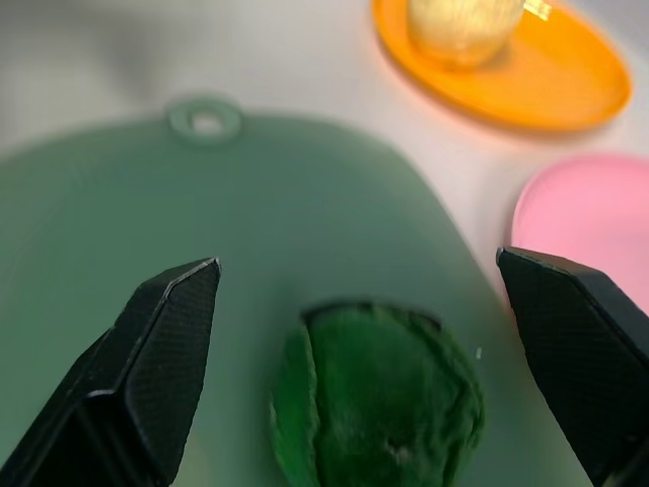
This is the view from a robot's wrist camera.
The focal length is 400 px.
Quick one: the surface at 415,89 or the surface at 401,359, which is farther out from the camera?
=> surface at 415,89
Estimate the camera's range to the surface at 579,369. Report lengths in meters. Just the number.
=> 0.070
Who is nearer to the camera, the surface at 304,312 or the surface at 454,271?
=> surface at 304,312
How far is the surface at 569,315 from me, looking through this camera? Report lengths in meters. Just the number.
=> 0.073
What's the distance from my viewpoint to the surface at 488,29? Report lengths in meters. Just the number.
=> 0.261
So how far is the surface at 488,29 from the surface at 454,271? Report lengths in meters. Just the number.
=> 0.179
Between the surface at 579,369 and the surface at 401,359, what's the distance? Report lengths in meters. Just the number.
=> 0.044
